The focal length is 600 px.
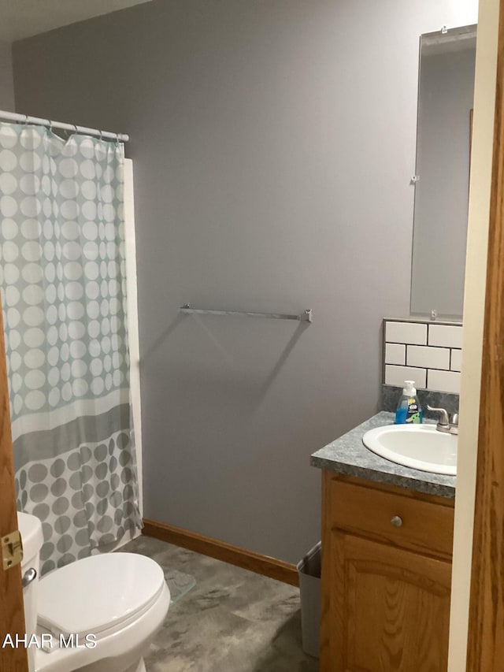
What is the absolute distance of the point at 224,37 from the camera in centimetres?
236

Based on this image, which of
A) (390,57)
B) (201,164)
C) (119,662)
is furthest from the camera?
(201,164)

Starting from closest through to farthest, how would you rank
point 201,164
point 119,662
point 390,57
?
point 119,662 → point 390,57 → point 201,164

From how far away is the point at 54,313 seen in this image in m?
2.38

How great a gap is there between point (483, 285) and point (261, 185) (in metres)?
1.75

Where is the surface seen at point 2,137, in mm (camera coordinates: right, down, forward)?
(-895, -712, 2156)

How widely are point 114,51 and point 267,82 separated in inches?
32.0

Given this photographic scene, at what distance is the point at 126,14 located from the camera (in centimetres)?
259

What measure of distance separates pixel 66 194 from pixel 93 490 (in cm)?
126

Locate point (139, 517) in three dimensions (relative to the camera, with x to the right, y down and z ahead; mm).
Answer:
(-534, 865, 2857)

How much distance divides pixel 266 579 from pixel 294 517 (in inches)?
12.3

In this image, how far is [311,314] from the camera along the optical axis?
229 centimetres

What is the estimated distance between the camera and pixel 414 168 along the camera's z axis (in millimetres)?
2006

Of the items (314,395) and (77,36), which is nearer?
(314,395)

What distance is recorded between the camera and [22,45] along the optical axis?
2941 mm

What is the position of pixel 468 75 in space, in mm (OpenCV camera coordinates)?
(679, -819, 1888)

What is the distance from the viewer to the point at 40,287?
2311 millimetres

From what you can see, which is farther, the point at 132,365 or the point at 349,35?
the point at 132,365

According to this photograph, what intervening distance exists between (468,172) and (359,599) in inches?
53.0

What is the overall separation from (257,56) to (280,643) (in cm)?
216

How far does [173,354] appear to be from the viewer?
8.86 feet

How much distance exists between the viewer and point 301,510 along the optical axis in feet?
7.97

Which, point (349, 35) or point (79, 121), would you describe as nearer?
point (349, 35)
